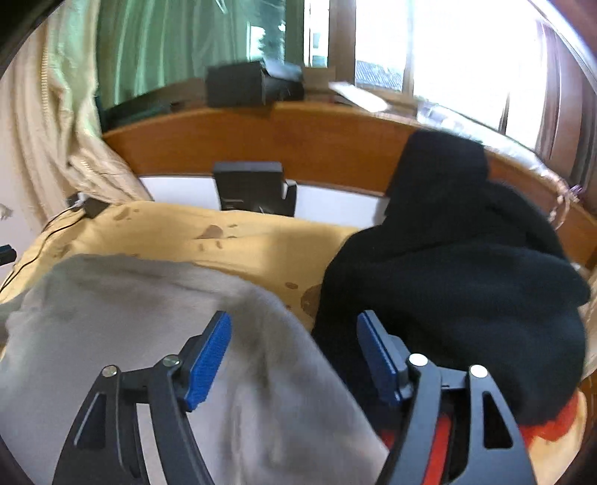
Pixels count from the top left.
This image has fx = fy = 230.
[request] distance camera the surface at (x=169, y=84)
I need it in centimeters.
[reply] 34.9 centimeters
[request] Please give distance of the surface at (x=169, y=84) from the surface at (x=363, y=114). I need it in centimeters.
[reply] 43.5 centimeters
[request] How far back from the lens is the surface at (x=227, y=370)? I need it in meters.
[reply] 0.171 meters
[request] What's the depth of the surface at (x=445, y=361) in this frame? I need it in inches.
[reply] 4.6 inches
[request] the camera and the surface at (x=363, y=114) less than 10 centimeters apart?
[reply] no
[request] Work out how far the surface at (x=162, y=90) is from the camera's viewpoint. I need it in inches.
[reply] 13.9 inches
